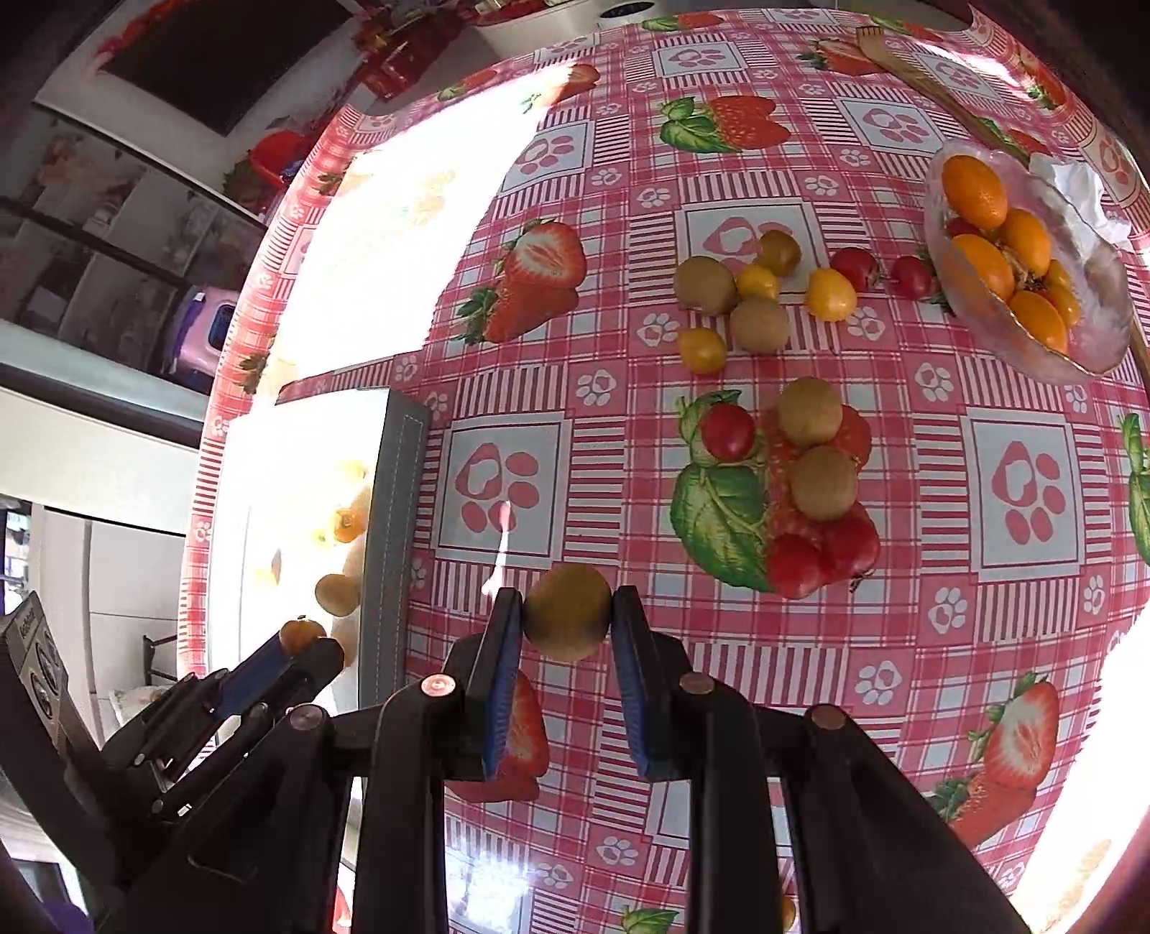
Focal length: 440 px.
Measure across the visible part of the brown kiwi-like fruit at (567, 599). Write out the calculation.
Real size ≈ 2.8 cm
Edges: (565, 662), (569, 563)
Size in pixels = √((569 − 565)² + (662 − 563)²) = 99 px
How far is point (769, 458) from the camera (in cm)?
16.1
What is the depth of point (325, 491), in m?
0.260
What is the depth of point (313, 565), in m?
0.254
